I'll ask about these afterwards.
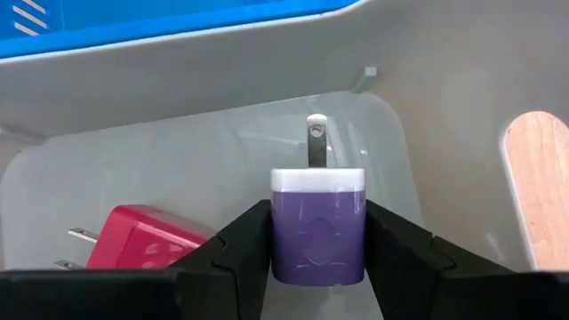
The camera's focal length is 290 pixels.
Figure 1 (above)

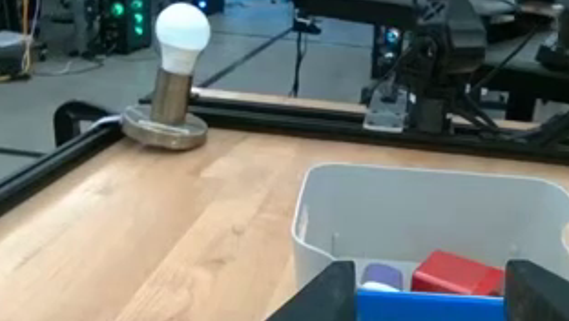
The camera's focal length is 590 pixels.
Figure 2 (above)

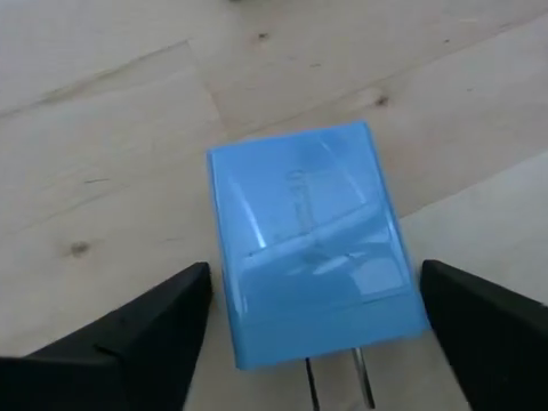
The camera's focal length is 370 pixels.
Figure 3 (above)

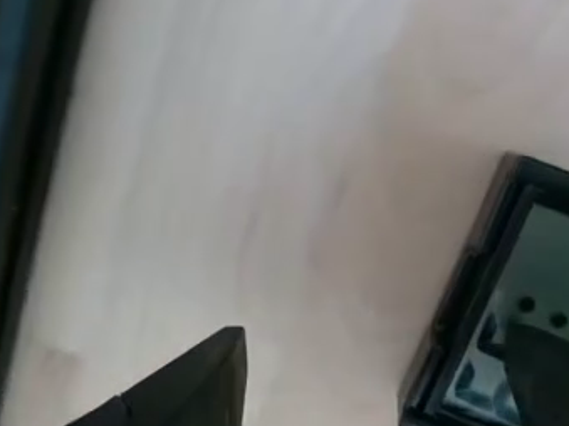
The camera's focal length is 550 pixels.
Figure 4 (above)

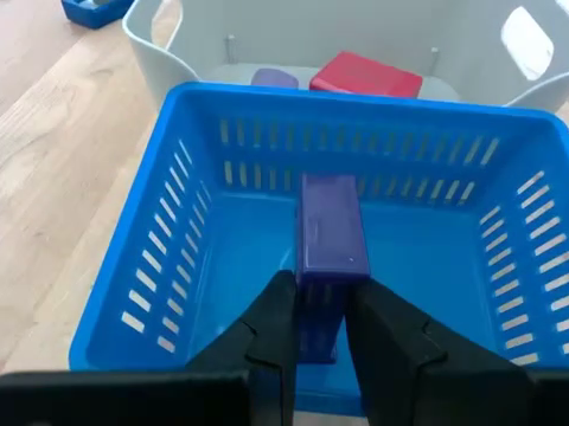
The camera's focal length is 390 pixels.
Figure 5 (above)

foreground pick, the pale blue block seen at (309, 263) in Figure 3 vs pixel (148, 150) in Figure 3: the pale blue block seen at (309, 263) in Figure 3
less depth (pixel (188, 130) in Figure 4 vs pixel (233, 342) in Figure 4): pixel (233, 342) in Figure 4
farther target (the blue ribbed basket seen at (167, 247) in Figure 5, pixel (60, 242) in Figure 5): pixel (60, 242) in Figure 5
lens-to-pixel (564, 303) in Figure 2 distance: 3.1 inches
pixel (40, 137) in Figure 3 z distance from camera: 5.0 inches
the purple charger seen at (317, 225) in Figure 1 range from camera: 3.3 inches
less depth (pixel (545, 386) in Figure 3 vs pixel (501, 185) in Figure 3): pixel (545, 386) in Figure 3
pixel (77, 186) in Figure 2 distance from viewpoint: 23.5 inches
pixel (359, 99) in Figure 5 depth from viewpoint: 5.9 inches
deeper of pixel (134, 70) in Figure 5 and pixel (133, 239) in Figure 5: pixel (134, 70) in Figure 5
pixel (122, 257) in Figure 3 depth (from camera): 4.5 inches
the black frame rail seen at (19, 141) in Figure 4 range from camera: 4.5 inches
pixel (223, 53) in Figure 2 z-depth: 187.6 inches
